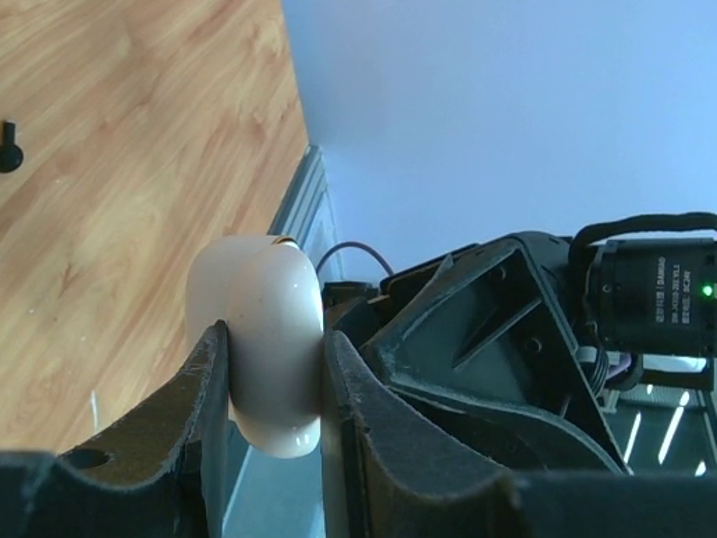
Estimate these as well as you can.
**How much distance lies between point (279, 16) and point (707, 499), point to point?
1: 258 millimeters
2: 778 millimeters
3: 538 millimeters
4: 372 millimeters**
2: 778 millimeters

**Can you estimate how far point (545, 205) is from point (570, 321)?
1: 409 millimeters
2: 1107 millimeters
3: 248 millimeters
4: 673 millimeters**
4: 673 millimeters

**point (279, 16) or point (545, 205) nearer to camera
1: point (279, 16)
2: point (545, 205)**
1: point (279, 16)

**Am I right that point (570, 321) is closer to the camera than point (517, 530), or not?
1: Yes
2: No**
2: No

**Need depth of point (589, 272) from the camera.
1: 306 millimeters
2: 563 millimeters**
1: 306 millimeters

